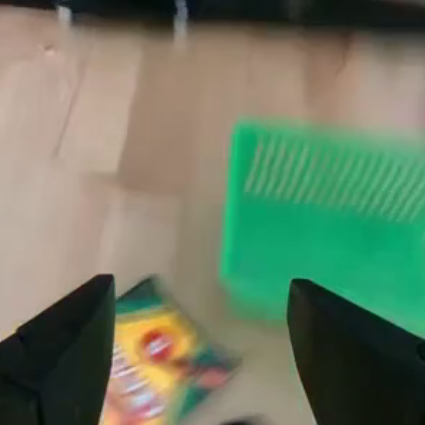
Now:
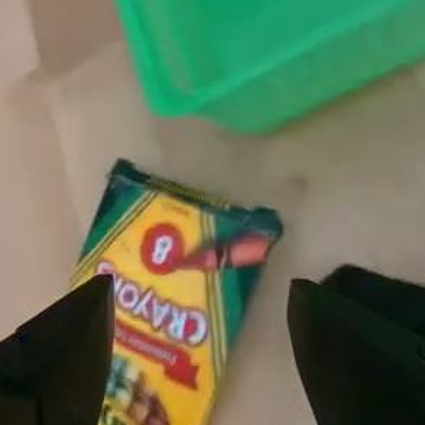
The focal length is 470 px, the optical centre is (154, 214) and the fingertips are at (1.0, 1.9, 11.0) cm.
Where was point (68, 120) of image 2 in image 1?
[119, 222]
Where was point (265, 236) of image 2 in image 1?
[224, 373]
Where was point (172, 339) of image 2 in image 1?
[132, 406]
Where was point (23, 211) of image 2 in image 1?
[50, 260]
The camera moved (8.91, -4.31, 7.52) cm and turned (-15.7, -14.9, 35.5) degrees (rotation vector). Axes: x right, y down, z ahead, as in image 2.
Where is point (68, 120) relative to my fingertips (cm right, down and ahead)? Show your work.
Same point in image 1: (119, 222)
Lens distortion: small
Without the rotation = (119, 222) rotated by (15.7, 14.9, -35.5) degrees = (207, 79)
Shift in x = 207 - 68 = 139 px
Pixels from centre = 207 - 154 = 53 px
Depth = (focal length × move right - pixels from centre × move ahead) / shift = (470 × 8.91 - 53 × 7.52) / 139 = (4187.7 - 398.56) / 139 = 3789.14 / 139 = 27.3 cm
Right of the camera = (x - centre x) × depth / focal length = (68 - 154) × 27.3 / 470 = -5.0 cm
Down from the camera = (y - centre y) × depth / focal length = (120 - 214) × 27.3 / 470 = -5.5 cm
Offset = (right, down, depth) - fingertips = (-5.0, -5.5, 27.3) - (1.0, 1.9, 11.0) = (-6.0, -7.4, 16.3) cm
Is that point where the fingertips would close? no
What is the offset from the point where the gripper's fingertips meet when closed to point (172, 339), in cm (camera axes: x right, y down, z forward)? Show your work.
Same point in image 1: (132, 406)
Lens distortion: small
Without the rotation = (132, 406) rotated by (15.7, 14.9, -35.5) degrees = (323, 221)
Shift in x = 323 - 172 = 151 px
Pixels from centre = 323 - 154 = 169 px
Depth = (focal length × move right - pixels from centre × move ahead) / shift = (470 × 8.91 - 169 × 7.52) / 151 = (4187.7 - 1270.88) / 151 = 2916.82 / 151 = 19.3 cm
Right of the camera = (x - centre x) × depth / focal length = (172 - 154) × 19.3 / 470 = 0.7 cm
Down from the camera = (y - centre y) × depth / focal length = (339 - 214) × 19.3 / 470 = 5.1 cm
Offset = (right, down, depth) - fingertips = (0.7, 5.1, 19.3) - (1.0, 1.9, 11.0) = (-0.3, 3.2, 8.3) cm
Is that point where the fingertips would close? no
